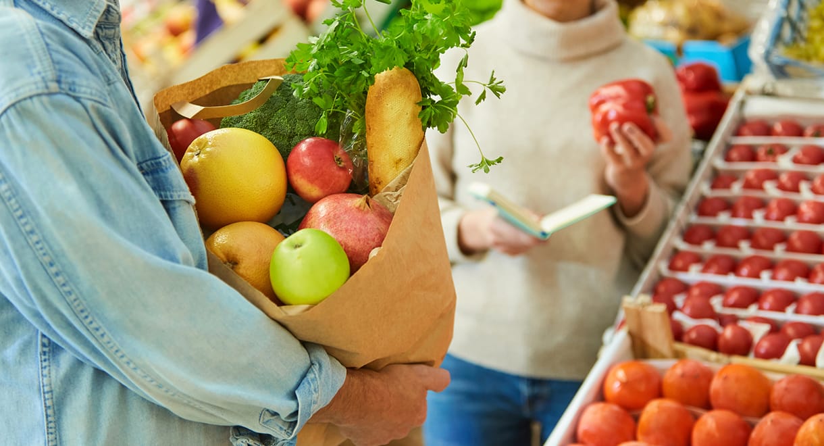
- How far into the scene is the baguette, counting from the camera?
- 125 centimetres
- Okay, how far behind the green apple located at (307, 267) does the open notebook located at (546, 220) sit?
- 68 centimetres
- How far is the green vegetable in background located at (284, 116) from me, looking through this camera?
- 130 centimetres
